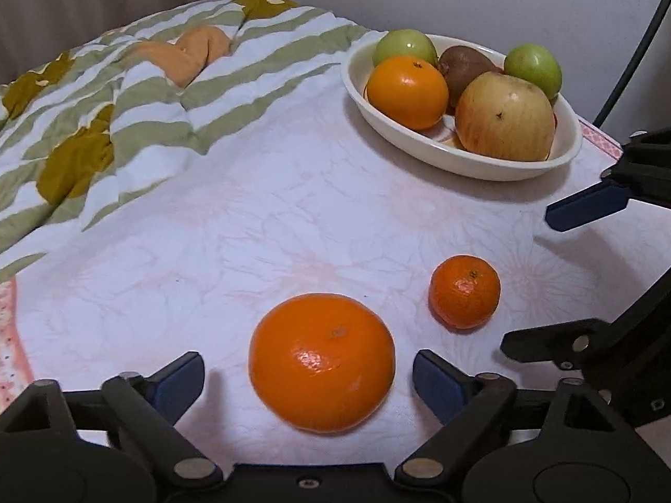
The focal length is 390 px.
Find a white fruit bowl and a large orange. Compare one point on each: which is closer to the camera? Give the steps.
White fruit bowl: pixel (434, 147), depth ≈ 21.4 cm
Large orange: pixel (322, 355), depth ≈ 13.6 cm
Depths: 13.6 < 21.4
Closer to the camera: large orange
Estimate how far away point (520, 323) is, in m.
0.187
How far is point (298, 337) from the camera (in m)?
0.140
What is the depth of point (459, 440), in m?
0.070
